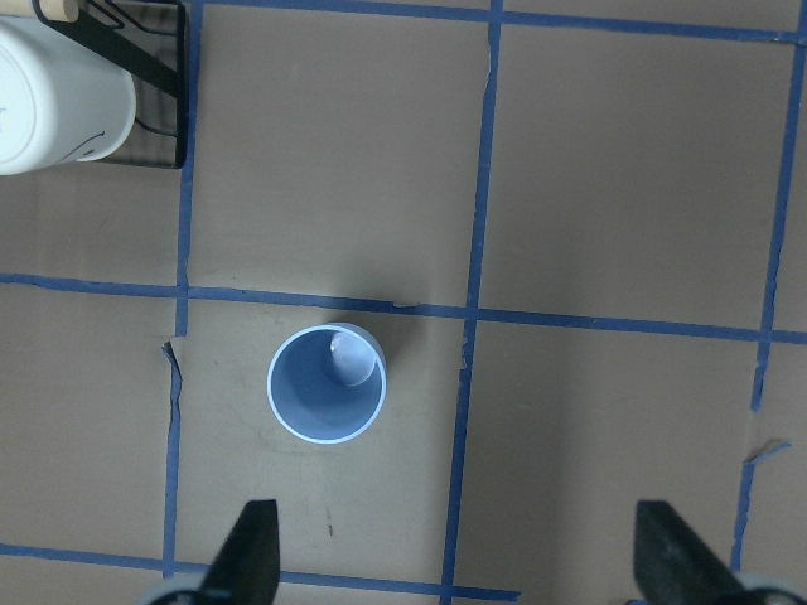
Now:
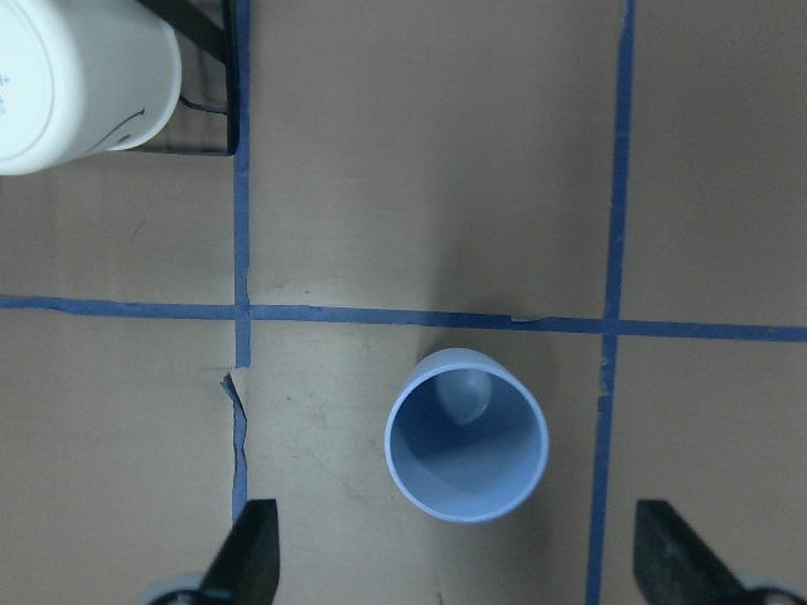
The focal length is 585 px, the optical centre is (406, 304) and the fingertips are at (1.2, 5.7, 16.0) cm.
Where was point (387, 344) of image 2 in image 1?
[296, 322]
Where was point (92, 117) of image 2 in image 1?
[63, 136]
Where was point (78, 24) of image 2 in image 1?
[55, 72]
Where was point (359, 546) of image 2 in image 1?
[267, 484]
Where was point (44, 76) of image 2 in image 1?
[29, 107]
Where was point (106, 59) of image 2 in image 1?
[75, 97]
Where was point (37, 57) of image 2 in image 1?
[25, 94]
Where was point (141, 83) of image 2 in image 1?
[102, 112]
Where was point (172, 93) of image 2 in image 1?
[128, 121]
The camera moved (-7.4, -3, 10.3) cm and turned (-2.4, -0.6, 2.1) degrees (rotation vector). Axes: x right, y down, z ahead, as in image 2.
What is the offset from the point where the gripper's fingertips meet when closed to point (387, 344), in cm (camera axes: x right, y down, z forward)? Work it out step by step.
In image 1: (296, 322)
Lens distortion: small
With the camera's turn undone = (296, 322) rotated by (2.4, 0.6, -2.1) degrees = (303, 301)
Disparity in x = 303 - 387 = -84 px
Pixels from centre = 303 - 406 = -103 px
Depth = (focal length * move right - pixels from centre * move ahead) / disparity = (585 * (-7.4) - (-103) * 10.3) / (-84) = (-4329 - (-1060.9)) / (-84) = -3268.1 / (-84) = 38.9 cm
Right of the camera = (x - centre x) * depth / focal length = (387 - 406) * 38.9 / 585 = -1.3 cm
Down from the camera = (y - centre y) * depth / focal length = (344 - 304) * 38.9 / 585 = 2.7 cm
From the fingertips = (right, down, depth) - fingertips = (-1.3, 2.7, 38.9) - (1.2, 5.7, 16.0) = (-2.5, -3.0, 22.9) cm
If I closed now, would that point be between the fingertips? no
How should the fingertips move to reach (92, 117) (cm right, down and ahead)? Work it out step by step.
In image 1: (63, 136)
Lens distortion: small
With the camera's turn undone = (63, 136) rotated by (2.4, 0.6, -2.1) degrees = (61, 123)
Disparity in x = 61 - 92 = -31 px
Pixels from centre = 61 - 406 = -345 px
Depth = (focal length * move right - pixels from centre * move ahead) / disparity = (585 * (-7.4) - (-345) * 10.3) / (-31) = (-4329 - (-3553.5)) / (-31) = -775.5 / (-31) = 25.0 cm
Right of the camera = (x - centre x) * depth / focal length = (92 - 406) * 25.0 / 585 = -13.4 cm
Down from the camera = (y - centre y) * depth / focal length = (117 - 304) * 25.0 / 585 = -8.0 cm
From the fingertips = (right, down, depth) - fingertips = (-13.4, -8.0, 25.0) - (1.2, 5.7, 16.0) = (-14.6, -13.7, 9.0) cm
If I closed now, would that point be between the fingertips? no
